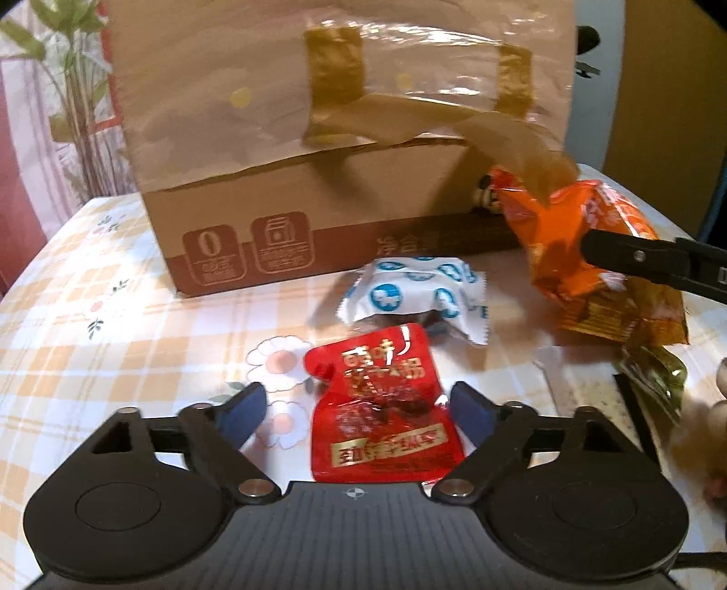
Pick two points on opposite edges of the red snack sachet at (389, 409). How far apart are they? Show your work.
True span ~ 5.4 cm
Endpoints: (312, 431), (439, 396)
Span in pixels = sqrt((439 - 312)**2 + (431 - 396)**2) = 132 px
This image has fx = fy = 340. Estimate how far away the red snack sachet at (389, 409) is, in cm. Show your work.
Distance from the camera = focal length * true span / span in pixels = 340 * 5.4 / 132 = 13.9 cm
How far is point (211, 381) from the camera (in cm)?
17.1
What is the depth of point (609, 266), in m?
0.132
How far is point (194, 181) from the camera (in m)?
0.164
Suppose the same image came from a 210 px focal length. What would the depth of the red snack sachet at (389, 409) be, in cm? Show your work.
Distance from the camera = focal length * true span / span in pixels = 210 * 5.4 / 132 = 8.6 cm
